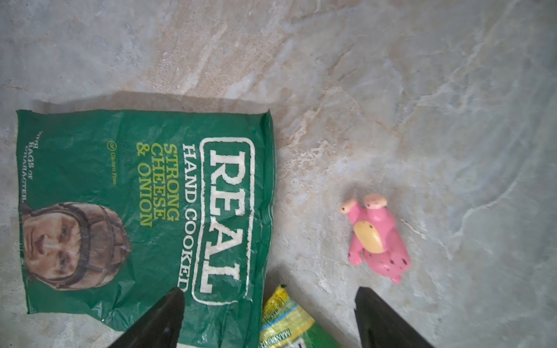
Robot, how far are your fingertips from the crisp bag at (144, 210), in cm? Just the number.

15.6

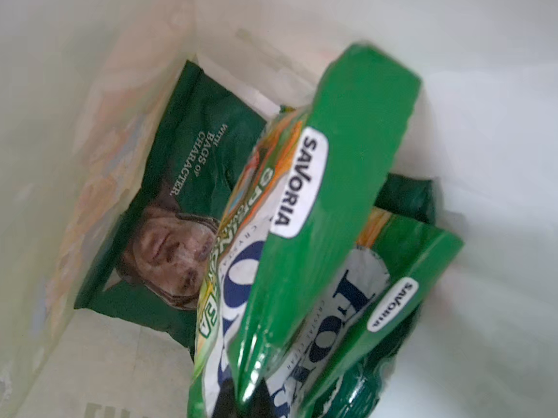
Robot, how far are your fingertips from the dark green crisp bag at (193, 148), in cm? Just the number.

15.9

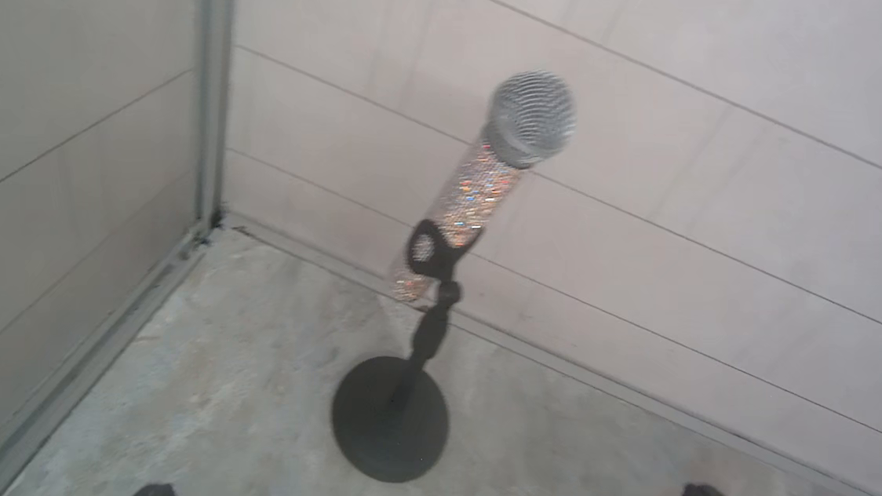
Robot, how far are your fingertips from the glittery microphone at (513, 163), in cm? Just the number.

25.2

